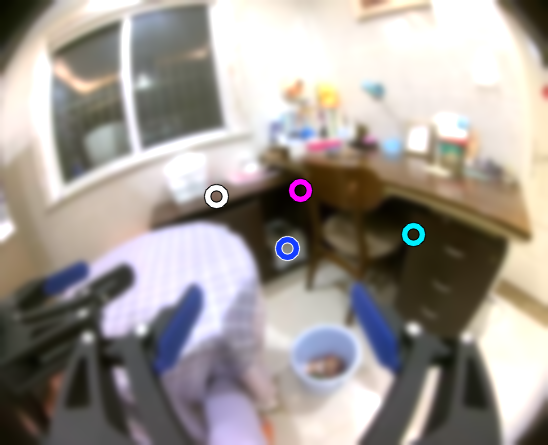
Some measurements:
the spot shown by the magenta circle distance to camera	1353 mm
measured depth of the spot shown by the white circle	1131 mm
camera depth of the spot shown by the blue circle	1378 mm
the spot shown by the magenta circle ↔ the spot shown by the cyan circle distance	815 mm
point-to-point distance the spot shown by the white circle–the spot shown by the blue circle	565 mm
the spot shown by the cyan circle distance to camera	672 mm
